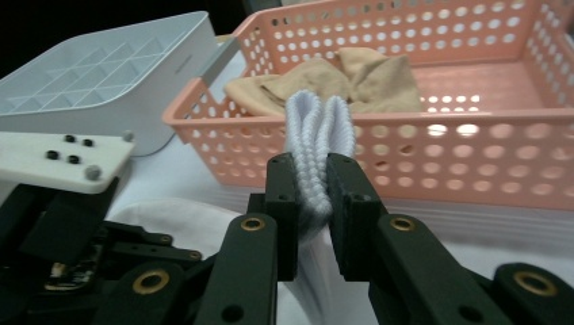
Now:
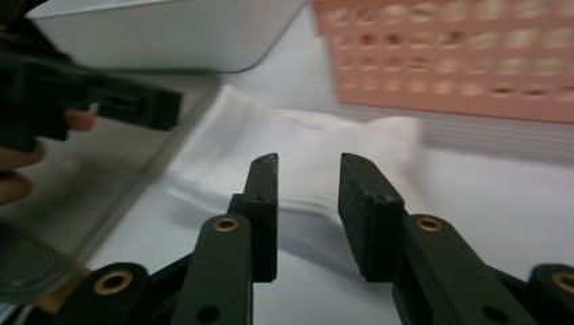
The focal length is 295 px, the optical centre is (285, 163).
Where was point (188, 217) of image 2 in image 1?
hidden
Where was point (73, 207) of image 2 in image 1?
out of view
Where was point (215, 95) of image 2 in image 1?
[126, 180]
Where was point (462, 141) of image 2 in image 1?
hidden
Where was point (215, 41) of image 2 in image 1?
[122, 135]
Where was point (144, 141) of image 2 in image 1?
hidden
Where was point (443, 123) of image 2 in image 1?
hidden
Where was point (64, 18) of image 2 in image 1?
out of view
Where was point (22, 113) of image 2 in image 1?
out of view
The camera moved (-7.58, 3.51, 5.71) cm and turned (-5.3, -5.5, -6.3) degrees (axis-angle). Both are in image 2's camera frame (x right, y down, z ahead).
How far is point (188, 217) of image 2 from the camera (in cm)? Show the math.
Same point in image 1: hidden, so can't triangulate
Depth by eye: about 18.9 cm
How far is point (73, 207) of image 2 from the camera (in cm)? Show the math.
Same point in image 1: out of view, so can't triangulate
Depth by eye: about 21.7 cm
